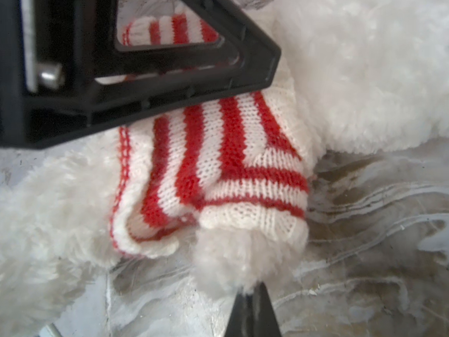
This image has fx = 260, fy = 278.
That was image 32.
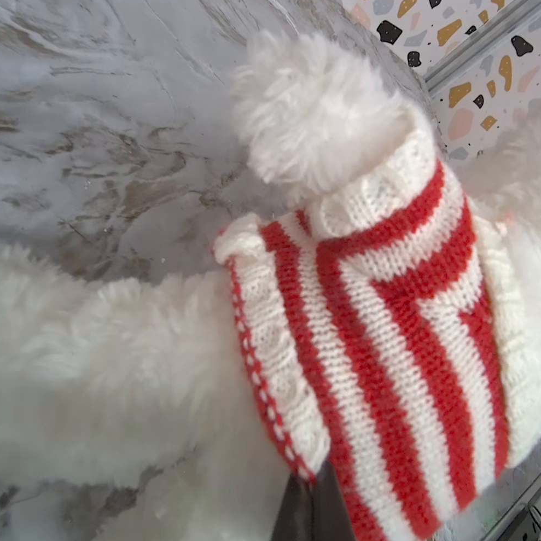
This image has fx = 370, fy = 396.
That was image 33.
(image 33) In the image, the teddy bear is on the right.
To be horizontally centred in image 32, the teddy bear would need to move left.
